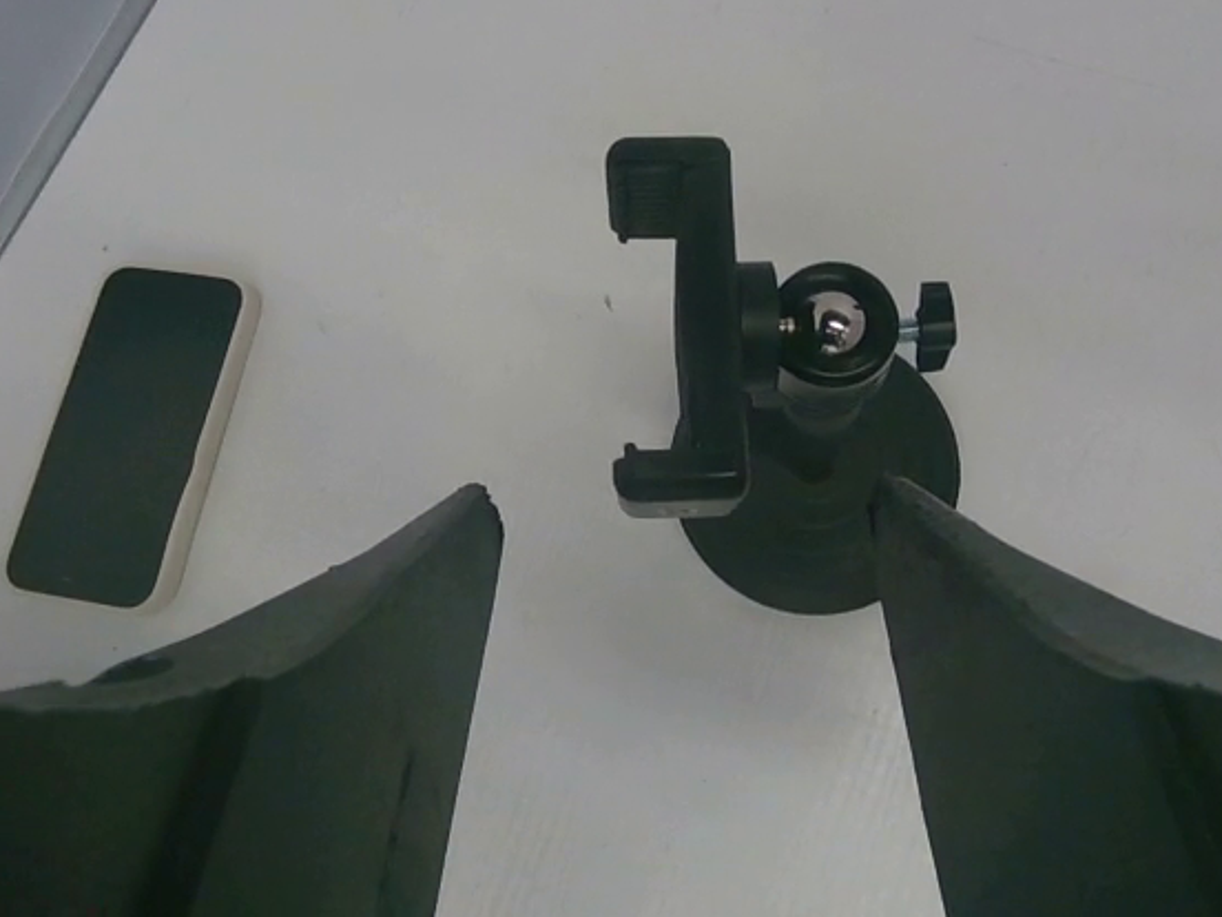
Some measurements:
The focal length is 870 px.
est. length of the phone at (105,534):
14.4 cm
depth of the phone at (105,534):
35.7 cm
